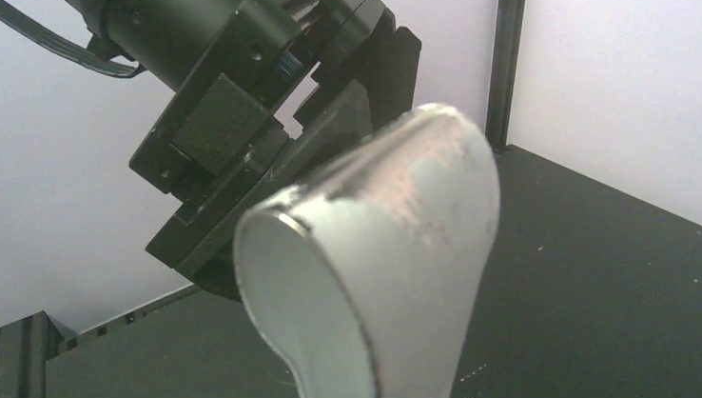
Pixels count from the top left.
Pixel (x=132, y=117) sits 44 cm from the camera.
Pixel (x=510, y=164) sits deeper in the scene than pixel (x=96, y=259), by 18 cm.
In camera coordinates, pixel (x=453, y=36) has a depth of 62 cm.
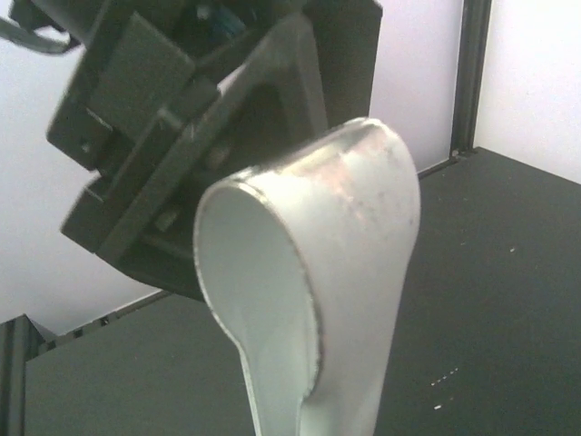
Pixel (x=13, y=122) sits 39 cm from the camera.
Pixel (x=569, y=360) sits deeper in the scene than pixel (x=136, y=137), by 24 cm.
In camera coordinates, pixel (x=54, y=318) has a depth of 50 cm.
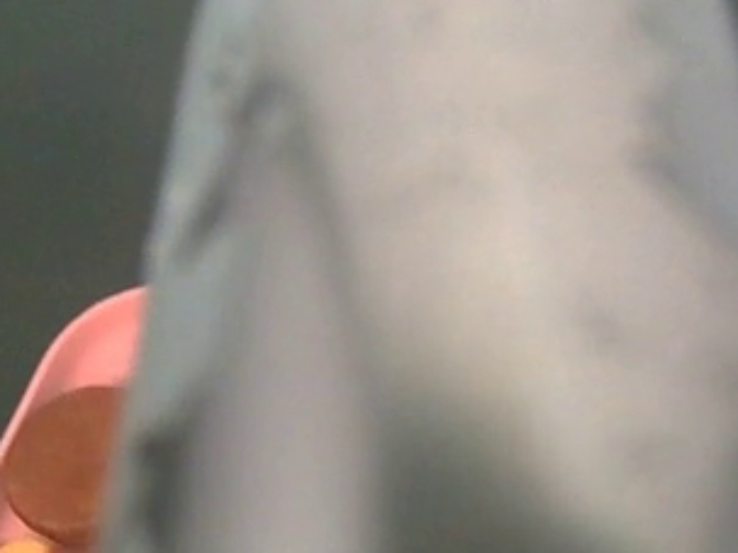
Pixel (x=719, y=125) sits 37 cm from the camera.
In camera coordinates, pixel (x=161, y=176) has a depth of 38 cm.
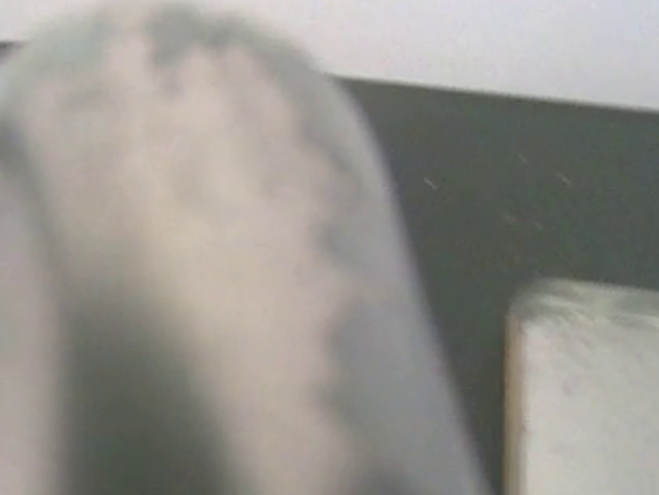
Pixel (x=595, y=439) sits 40 cm from the camera.
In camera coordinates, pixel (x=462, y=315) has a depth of 45 cm.
